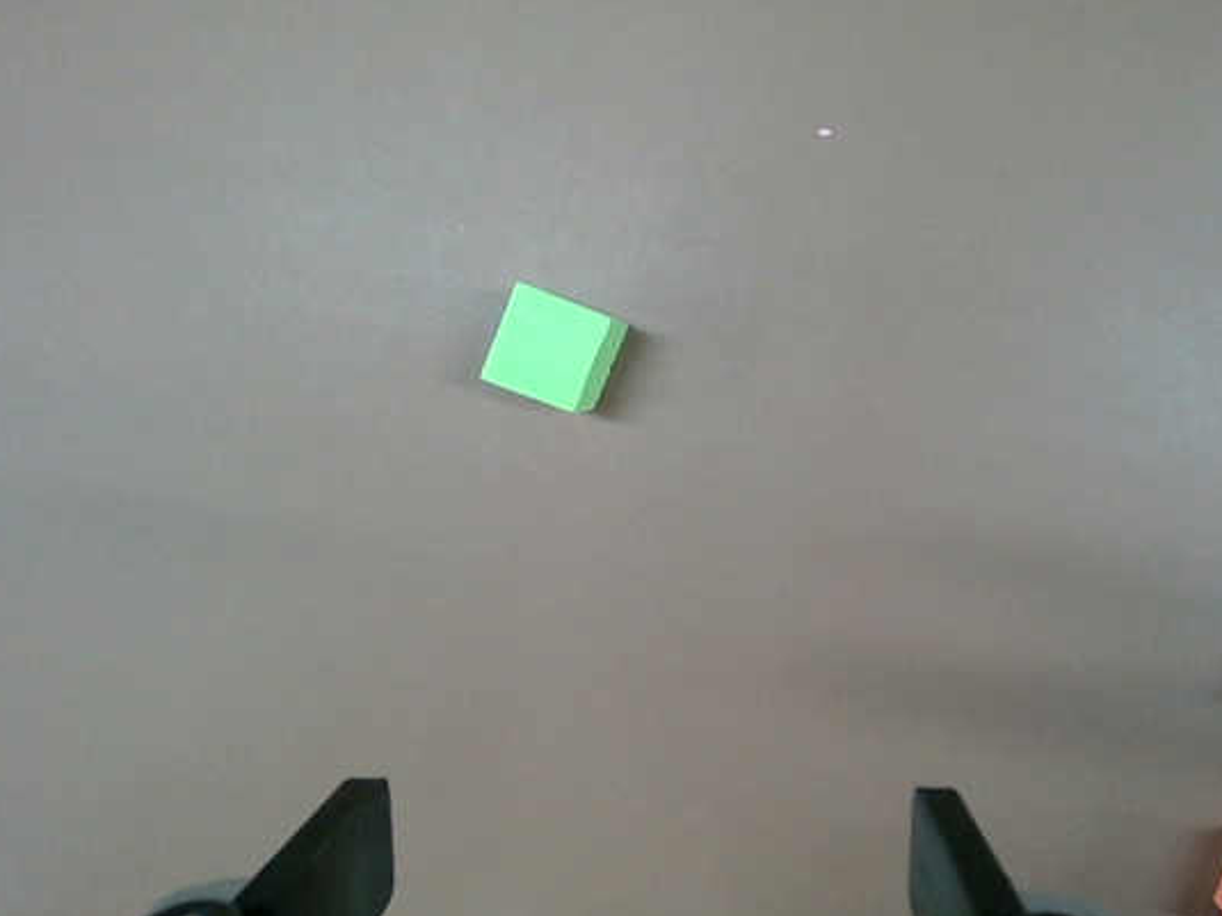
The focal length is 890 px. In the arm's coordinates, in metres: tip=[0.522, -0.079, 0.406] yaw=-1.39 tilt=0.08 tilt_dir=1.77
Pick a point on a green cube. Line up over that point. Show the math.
Green cube: pixel (556, 346)
Going straight down, the gripper lands at: (746, 537)
Error right in the image ≈ -0.104 m
Error up in the image ≈ 0.121 m
Image right, in the arm's axes = (cos(yaw), sin(yaw)) = (cos(-1.39), sin(-1.39)) = (0.180, -0.984)
Image up, in the arm's axes = (-sin(yaw), cos(yaw)) = (0.984, 0.180)
Move = error right × image right + error up × image up = -0.104 × (0.180, -0.984) + 0.121 × (0.984, 0.180) = (0.100, 0.124) m
Goal = tip + move = (0.522, -0.079) + (0.100, 0.124) = (0.622, 0.045) m
Distance to move = √(0.100² + 0.124²) = 0.159 m
Lined up already (within 0.02 m)? 0.159 ≥ 0.02, so no
